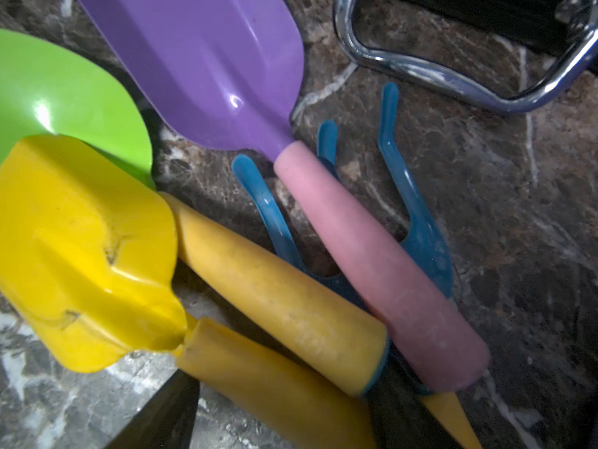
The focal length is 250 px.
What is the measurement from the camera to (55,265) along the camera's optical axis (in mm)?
79

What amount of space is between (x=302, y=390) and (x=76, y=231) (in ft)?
0.30

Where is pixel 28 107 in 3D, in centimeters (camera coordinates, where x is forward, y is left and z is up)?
(9.8, 11.4, 4.6)

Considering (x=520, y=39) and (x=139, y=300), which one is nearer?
(x=139, y=300)

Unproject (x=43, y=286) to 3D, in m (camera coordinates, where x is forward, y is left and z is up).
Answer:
(0.078, 0.087, -0.019)

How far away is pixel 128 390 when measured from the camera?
0.330ft

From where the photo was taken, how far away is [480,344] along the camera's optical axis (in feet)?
0.28

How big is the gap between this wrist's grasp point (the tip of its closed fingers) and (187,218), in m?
0.07

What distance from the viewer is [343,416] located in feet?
0.28

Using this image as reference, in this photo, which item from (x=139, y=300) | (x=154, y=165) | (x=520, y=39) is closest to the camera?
(x=139, y=300)

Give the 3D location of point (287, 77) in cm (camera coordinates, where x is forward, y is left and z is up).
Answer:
(11.4, 0.6, 6.1)

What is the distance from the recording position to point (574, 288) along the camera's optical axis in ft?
0.45

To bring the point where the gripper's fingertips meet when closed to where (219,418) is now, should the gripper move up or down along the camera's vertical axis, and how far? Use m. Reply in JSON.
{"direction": "down", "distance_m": 0.026}

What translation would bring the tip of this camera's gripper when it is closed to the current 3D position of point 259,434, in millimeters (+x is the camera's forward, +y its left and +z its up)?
(13, 11, -33)

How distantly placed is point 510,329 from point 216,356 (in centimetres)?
13.8

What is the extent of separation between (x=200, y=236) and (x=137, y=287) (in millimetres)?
26

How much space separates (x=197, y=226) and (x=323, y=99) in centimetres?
8.3

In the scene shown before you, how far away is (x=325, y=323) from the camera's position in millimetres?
83

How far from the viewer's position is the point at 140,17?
4.05 inches

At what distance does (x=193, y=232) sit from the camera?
0.09 metres

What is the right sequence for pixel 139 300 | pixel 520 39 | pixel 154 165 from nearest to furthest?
pixel 139 300 → pixel 154 165 → pixel 520 39

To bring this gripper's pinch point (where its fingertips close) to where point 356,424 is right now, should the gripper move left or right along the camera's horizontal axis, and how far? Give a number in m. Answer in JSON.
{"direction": "right", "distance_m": 0.026}

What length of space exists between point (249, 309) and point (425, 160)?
0.11 meters

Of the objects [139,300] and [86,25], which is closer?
[139,300]

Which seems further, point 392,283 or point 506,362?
point 506,362

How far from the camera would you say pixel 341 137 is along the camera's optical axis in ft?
0.41

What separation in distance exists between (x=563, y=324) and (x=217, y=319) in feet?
0.55
